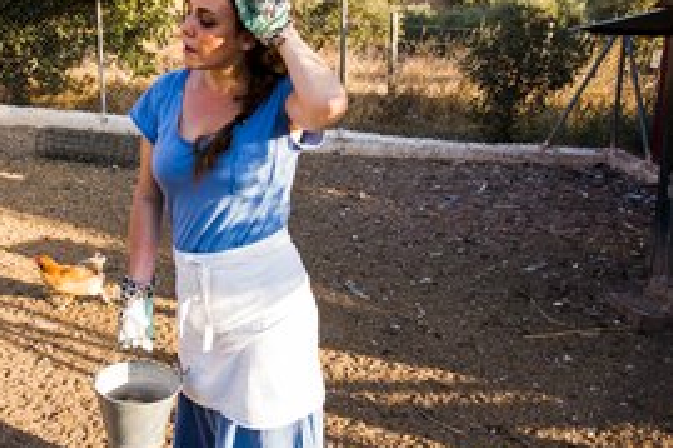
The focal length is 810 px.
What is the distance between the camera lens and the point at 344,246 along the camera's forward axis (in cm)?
730

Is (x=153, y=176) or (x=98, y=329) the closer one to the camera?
(x=153, y=176)

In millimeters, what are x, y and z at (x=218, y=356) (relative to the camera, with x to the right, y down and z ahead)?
(-388, 429, 2609)

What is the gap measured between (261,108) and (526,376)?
3260 mm

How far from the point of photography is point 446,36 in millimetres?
16773

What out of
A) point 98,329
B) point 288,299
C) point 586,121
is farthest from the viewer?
point 586,121

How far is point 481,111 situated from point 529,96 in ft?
2.31

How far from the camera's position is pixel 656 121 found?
10.3 meters

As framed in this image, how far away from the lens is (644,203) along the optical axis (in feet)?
30.0

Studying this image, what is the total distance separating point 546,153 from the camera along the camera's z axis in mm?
10763

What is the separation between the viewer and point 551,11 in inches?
532

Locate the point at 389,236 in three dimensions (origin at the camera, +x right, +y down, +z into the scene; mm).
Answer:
(451, 108, 7673)

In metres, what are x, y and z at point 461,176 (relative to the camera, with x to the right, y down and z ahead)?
(1.44, -0.58, 9.97)

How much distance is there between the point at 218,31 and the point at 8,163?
26.3 ft

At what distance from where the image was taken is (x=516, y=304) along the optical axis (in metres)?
6.26

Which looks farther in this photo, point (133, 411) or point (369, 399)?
point (369, 399)

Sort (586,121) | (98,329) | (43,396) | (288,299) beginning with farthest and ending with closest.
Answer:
(586,121), (98,329), (43,396), (288,299)

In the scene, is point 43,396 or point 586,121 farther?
point 586,121

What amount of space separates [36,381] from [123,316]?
80.0 inches

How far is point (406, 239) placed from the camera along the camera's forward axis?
25.1 feet

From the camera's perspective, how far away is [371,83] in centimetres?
1417

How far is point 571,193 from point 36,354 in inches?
254

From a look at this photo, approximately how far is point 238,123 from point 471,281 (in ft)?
14.9
